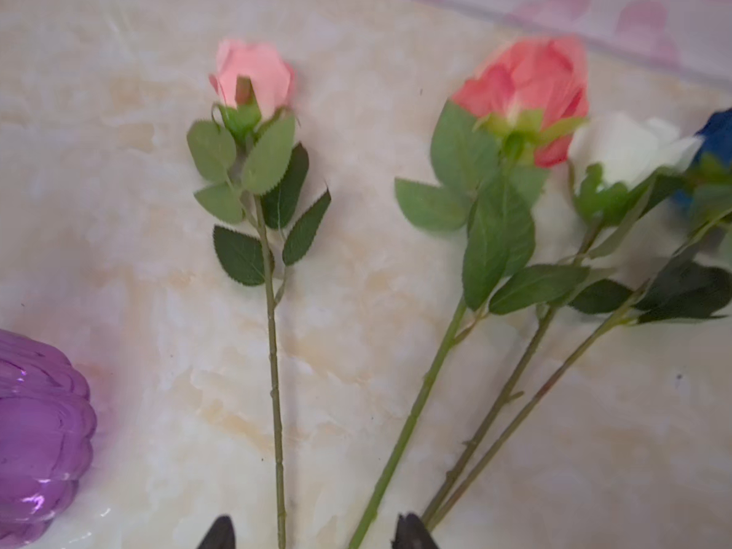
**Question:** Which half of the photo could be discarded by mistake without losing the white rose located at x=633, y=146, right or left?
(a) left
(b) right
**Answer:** a

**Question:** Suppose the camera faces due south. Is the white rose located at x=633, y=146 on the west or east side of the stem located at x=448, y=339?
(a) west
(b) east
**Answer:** a

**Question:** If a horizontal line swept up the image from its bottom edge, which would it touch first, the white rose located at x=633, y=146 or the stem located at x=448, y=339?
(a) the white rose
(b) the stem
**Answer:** b

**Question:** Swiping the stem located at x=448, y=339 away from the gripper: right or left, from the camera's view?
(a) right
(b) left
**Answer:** a

